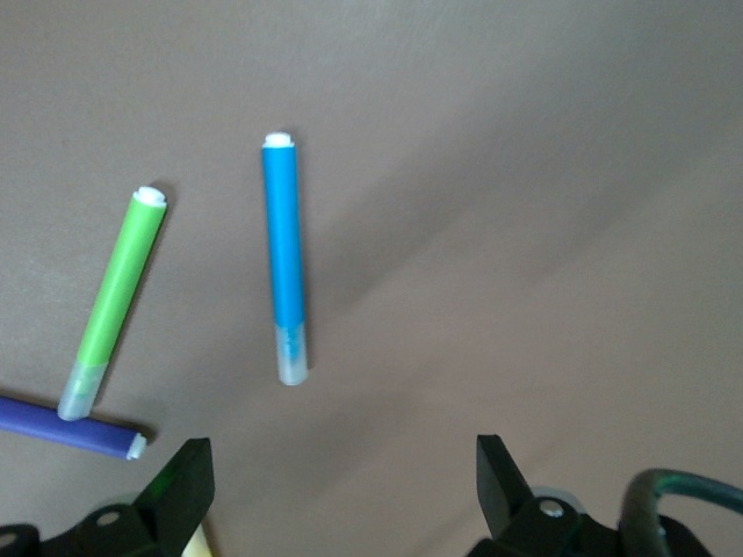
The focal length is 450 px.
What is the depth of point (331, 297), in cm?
25.3
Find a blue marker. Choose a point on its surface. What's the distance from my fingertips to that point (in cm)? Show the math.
Where the fingertips would meet: at (344, 443), depth ≈ 16.4 cm
Blue marker: at (285, 257), depth ≈ 22.8 cm
Ahead = object depth − fingertip depth = 22.8 − 16.4 = 6.4 cm
Right of the fingertips ≈ -3.4 cm
Down from the fingertips ≈ -7.2 cm
Total distance = √(ahead² + right² + down²) = √(6.4² + (-3.4)² + (-7.2)²) = 10.2 cm
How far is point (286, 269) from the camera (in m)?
0.231
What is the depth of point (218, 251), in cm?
23.6
